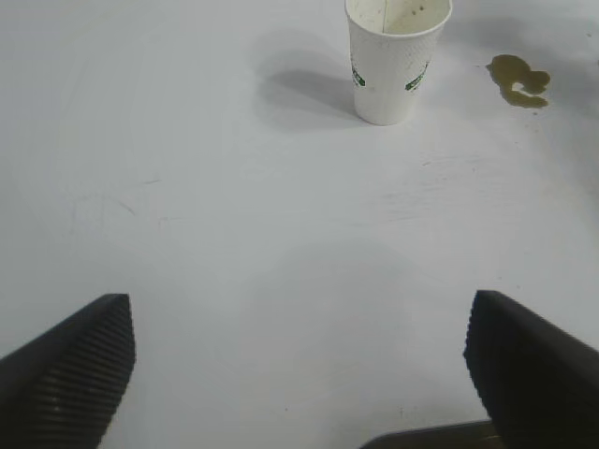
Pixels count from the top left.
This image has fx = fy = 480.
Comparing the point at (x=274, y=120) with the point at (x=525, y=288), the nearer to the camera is the point at (x=525, y=288).
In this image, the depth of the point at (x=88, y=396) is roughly 3.9 in.
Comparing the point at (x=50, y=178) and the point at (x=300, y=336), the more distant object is the point at (x=50, y=178).
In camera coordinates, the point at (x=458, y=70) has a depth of 20.6 in.
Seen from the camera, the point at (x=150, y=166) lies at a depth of 18.3 in.
